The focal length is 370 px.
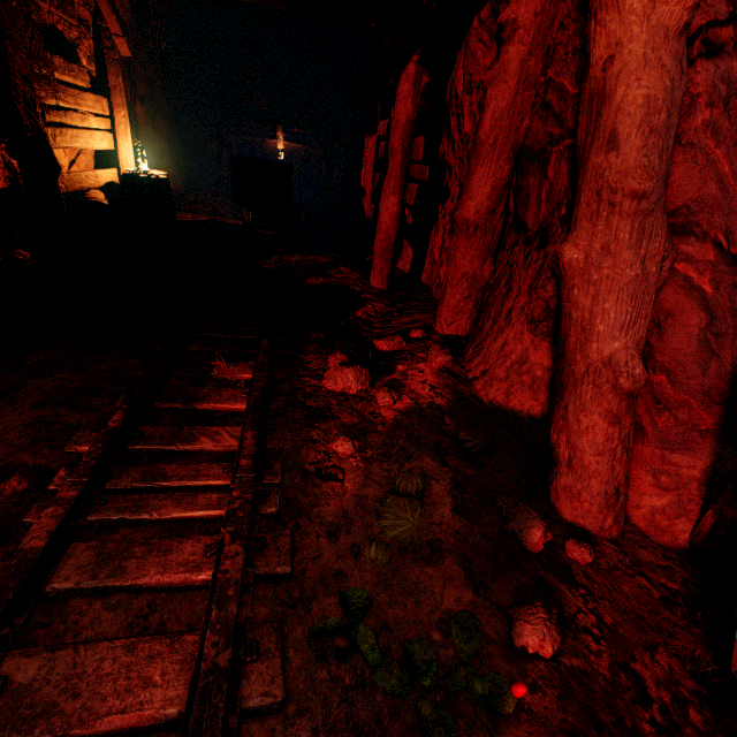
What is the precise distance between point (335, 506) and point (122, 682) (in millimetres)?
982

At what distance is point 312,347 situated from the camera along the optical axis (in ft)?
11.1

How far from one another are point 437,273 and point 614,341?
376cm

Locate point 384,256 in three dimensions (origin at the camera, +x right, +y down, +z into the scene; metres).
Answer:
(0.22, -1.57, 5.15)

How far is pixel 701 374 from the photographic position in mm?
1858

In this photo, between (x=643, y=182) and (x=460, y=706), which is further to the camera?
(x=643, y=182)

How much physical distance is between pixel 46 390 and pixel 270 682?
2288mm

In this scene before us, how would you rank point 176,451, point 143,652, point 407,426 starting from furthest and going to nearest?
1. point 407,426
2. point 176,451
3. point 143,652

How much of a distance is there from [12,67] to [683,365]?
6.04 metres

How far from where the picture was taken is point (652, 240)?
5.78 feet

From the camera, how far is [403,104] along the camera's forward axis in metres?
4.32

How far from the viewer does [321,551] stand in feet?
5.42

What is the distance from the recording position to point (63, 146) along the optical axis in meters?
4.95

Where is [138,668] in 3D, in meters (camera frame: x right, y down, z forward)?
(-0.72, 0.94, 1.16)

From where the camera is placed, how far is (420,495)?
1.86 metres

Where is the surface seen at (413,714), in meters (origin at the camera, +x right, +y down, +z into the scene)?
(0.15, 1.16, 1.24)

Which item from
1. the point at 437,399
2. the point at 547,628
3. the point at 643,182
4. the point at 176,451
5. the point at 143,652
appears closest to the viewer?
the point at 143,652

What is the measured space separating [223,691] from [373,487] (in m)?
1.04

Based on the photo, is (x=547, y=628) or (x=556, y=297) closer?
(x=547, y=628)

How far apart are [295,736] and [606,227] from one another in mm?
2398

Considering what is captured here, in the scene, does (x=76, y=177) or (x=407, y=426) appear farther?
(x=76, y=177)

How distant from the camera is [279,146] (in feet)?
54.9

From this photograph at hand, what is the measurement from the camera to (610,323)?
1.81 metres
